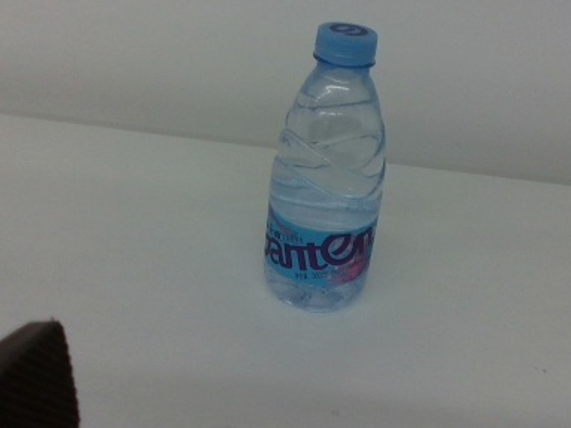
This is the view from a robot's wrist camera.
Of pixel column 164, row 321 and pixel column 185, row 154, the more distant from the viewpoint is pixel column 185, row 154.
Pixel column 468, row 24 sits sixty centimetres from the camera.
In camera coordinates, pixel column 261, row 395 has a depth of thirty-five centimetres.
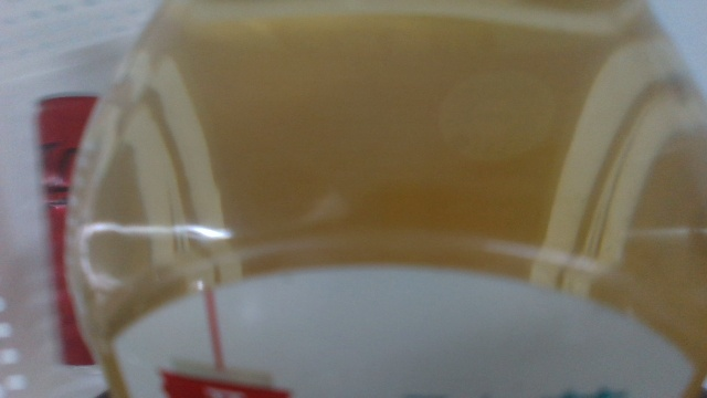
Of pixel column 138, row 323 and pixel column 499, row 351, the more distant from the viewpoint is pixel column 138, row 323.
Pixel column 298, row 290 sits twenty-one centimetres from the camera.
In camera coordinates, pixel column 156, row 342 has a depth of seventeen centimetres.
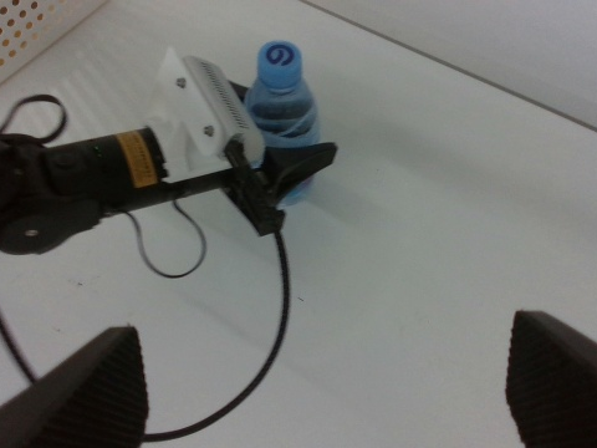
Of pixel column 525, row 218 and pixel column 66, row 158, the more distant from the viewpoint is pixel column 525, row 218.
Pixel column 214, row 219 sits fifty-one centimetres from the camera.
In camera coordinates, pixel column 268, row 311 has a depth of forty-seven centimetres.
